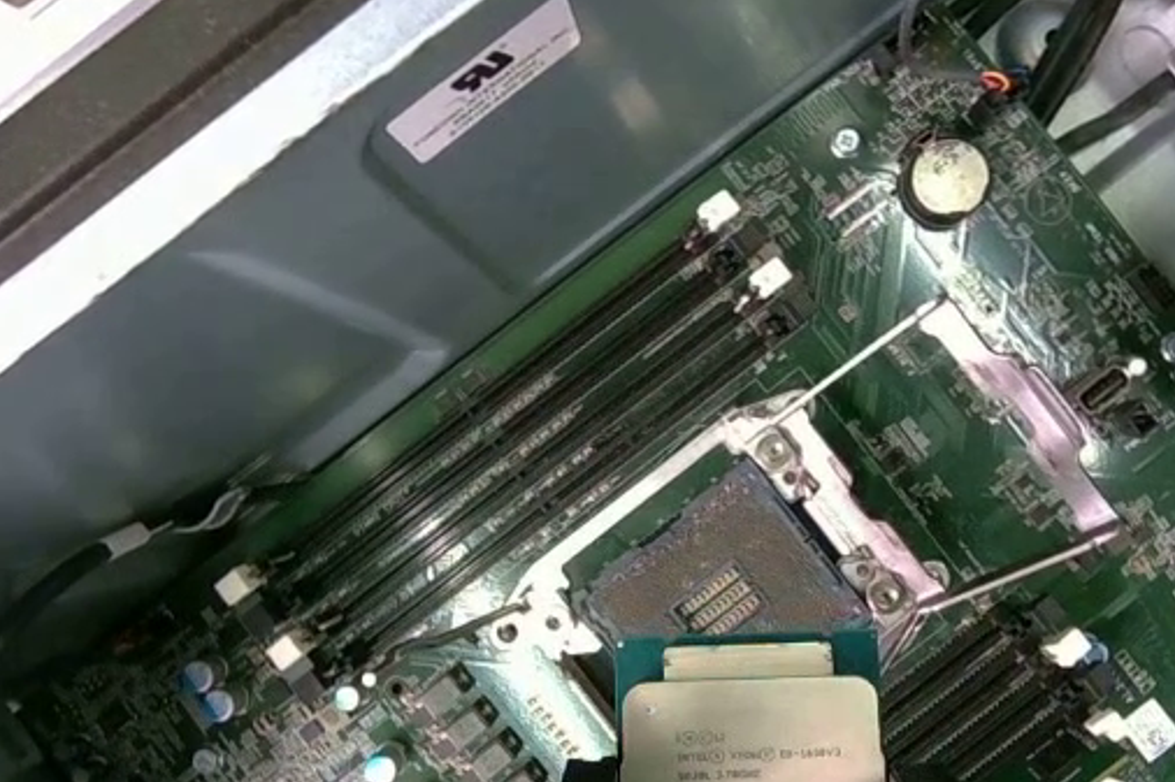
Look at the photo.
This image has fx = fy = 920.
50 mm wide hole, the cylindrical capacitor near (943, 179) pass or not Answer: yes
